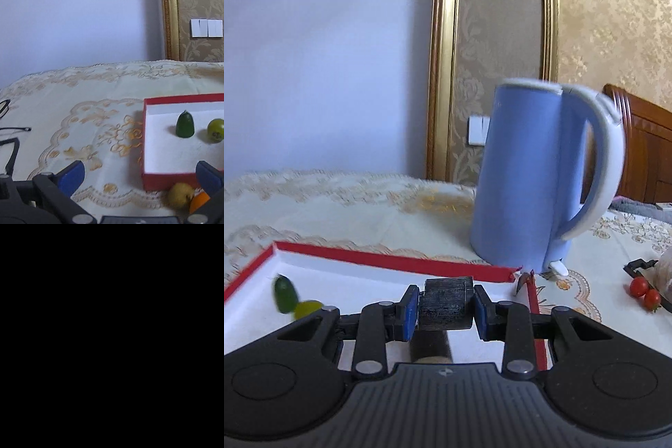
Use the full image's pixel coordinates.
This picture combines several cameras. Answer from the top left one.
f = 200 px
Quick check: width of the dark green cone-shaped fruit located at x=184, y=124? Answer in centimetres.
~2.8 centimetres
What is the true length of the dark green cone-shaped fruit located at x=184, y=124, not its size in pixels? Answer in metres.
~0.044 metres
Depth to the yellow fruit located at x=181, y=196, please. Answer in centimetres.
~19.1 centimetres
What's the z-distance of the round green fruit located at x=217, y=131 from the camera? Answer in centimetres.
~27.4 centimetres
